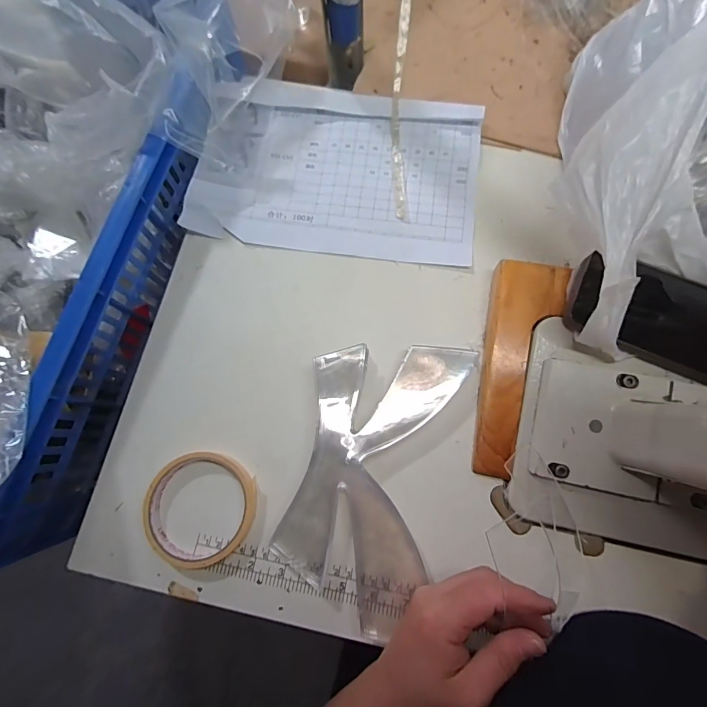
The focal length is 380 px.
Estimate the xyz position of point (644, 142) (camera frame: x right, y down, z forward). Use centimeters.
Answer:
(19.4, -14.1, 25.7)

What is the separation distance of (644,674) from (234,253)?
19.86 inches

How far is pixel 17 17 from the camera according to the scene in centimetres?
38.7

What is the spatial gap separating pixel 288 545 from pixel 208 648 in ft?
2.969

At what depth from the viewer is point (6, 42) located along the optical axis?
39.0 cm

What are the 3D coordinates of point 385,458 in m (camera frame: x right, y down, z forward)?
(0.028, 0.091, 0.331)

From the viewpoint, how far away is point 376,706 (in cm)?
24.2

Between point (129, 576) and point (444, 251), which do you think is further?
point (444, 251)

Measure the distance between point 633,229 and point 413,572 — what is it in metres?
0.301

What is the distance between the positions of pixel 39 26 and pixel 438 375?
53.0cm

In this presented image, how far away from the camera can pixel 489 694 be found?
224mm

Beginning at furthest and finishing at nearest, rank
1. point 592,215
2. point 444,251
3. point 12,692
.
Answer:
point 12,692 > point 444,251 > point 592,215

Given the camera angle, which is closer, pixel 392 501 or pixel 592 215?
pixel 592 215

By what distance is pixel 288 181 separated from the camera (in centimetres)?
40.9

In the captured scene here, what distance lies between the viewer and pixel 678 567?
0.313m

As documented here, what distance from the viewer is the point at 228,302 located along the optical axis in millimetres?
378

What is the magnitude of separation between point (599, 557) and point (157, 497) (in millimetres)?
369

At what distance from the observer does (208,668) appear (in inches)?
36.75

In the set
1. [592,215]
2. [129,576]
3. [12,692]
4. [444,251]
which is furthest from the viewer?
[12,692]

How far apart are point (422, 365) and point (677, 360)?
0.742 ft

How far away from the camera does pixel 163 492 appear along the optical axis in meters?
0.326

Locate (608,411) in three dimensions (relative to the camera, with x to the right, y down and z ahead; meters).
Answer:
(0.213, 0.048, 0.322)

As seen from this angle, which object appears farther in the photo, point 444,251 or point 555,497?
point 444,251
